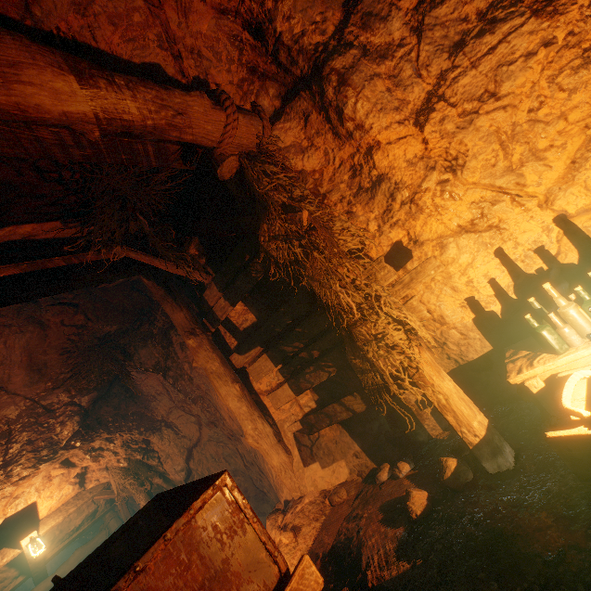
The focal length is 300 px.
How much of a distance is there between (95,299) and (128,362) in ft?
5.17

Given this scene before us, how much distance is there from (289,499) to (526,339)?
385 centimetres

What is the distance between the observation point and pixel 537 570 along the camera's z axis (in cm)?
163

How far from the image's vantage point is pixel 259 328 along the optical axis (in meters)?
4.03

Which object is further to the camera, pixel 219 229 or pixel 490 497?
pixel 219 229

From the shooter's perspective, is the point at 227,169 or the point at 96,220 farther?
the point at 96,220

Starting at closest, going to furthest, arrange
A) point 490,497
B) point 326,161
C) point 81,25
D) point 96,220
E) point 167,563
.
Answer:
point 167,563 < point 81,25 < point 490,497 < point 326,161 < point 96,220

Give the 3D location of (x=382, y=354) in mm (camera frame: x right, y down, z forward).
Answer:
(792, 538, 2689)

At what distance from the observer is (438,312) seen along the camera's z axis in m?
3.09

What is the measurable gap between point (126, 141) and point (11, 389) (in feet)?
15.1

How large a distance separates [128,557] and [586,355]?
3.79 meters

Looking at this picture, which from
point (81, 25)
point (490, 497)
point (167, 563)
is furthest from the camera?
point (490, 497)

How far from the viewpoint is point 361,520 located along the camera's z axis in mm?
3159

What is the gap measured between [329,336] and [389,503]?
5.98 feet

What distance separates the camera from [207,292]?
440 centimetres

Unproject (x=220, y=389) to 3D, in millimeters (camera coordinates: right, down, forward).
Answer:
(-1089, 1359, 4309)

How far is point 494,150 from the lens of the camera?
247 centimetres

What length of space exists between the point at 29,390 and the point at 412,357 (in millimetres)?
6037

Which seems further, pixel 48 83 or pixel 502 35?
pixel 502 35

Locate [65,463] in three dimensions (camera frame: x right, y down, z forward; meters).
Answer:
(-5.27, 3.85, 6.81)

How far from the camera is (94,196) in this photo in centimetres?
307

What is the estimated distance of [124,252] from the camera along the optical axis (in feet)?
12.5

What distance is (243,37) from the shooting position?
8.39ft
